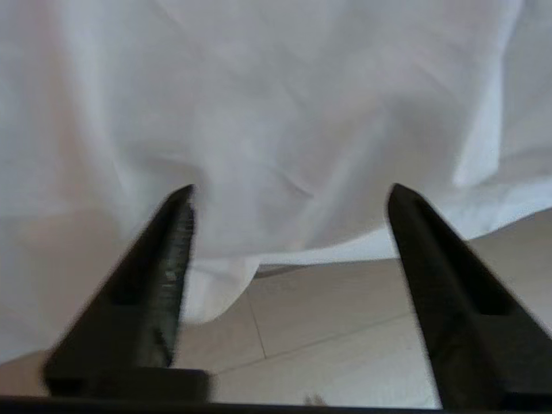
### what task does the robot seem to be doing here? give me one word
folding

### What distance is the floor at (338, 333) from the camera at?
About 62.0 cm.

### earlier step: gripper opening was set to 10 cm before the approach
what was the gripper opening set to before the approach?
it was set to 10 cm.

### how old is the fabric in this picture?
i can't tell how old the fabric is from a photo.

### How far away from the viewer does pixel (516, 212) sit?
About 34.5 cm.

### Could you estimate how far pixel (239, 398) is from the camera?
About 55.3 cm.

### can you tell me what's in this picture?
a close view of white cloth lying over a pale surface with thin lines in it, with two dark gripper fingers reaching in from the bottom.

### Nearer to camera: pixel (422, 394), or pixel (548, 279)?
Pixel (422, 394).

